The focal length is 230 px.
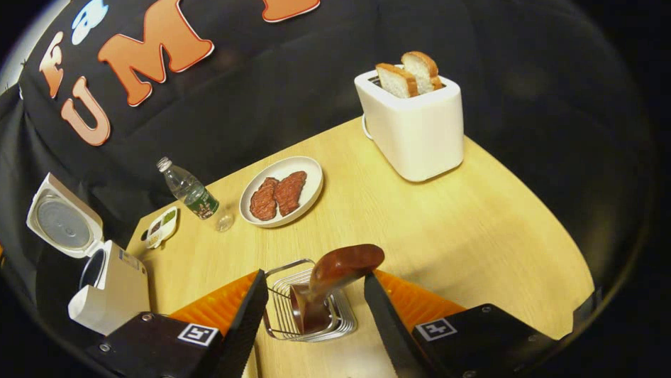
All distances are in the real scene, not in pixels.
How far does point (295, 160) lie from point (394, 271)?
0.36m

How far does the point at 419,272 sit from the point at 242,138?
2.080ft

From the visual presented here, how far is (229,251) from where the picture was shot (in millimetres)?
415

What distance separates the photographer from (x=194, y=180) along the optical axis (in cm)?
40.1

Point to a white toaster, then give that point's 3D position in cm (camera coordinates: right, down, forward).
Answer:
(416, 123), at (10.6, -9.3, 27.0)

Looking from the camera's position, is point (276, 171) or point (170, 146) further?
point (170, 146)

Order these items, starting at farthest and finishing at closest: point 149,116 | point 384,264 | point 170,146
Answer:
point 170,146
point 149,116
point 384,264

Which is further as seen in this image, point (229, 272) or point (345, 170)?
point (345, 170)

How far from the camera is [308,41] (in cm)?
47.6

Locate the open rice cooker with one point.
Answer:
(111, 286)

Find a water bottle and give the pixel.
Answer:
(193, 195)

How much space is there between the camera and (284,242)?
386 millimetres

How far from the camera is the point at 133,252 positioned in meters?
0.55

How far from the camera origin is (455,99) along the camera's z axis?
0.25 metres

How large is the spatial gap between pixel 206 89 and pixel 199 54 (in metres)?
0.12

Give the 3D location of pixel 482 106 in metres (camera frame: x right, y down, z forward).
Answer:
(0.550, -0.320, 0.654)

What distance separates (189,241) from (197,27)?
0.65 m

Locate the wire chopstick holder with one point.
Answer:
(309, 315)

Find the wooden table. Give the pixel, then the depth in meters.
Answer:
[457,233], 0.273 meters

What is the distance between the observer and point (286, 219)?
1.305 feet

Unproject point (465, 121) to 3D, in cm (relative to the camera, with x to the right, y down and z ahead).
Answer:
(48.5, -26.7, 70.4)

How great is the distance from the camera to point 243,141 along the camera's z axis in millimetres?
662

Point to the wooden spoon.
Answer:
(337,271)
